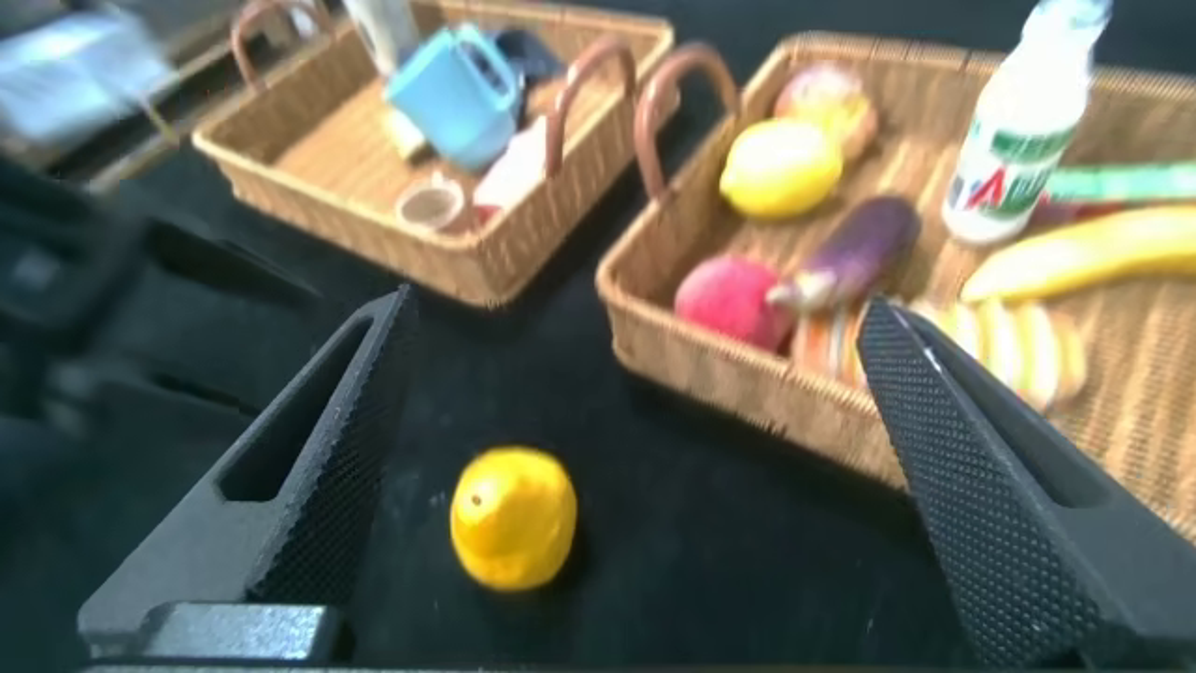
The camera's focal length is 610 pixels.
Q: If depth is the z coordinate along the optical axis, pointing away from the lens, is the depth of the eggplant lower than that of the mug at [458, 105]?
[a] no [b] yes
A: b
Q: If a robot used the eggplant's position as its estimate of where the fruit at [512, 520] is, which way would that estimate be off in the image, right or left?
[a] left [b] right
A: b
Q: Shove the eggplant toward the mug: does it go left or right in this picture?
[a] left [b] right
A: a
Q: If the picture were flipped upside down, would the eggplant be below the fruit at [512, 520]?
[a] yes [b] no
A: a
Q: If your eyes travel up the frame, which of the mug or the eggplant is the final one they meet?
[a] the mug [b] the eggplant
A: a
